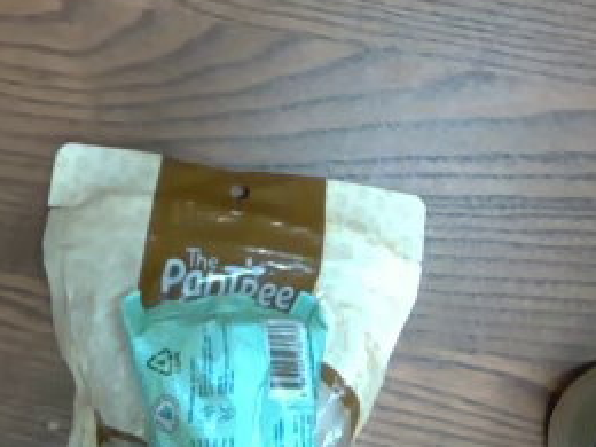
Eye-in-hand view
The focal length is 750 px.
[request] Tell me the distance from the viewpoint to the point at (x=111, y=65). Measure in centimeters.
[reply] 31.1
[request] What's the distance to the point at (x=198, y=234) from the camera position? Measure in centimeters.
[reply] 29.2
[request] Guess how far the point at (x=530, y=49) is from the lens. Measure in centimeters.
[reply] 32.7
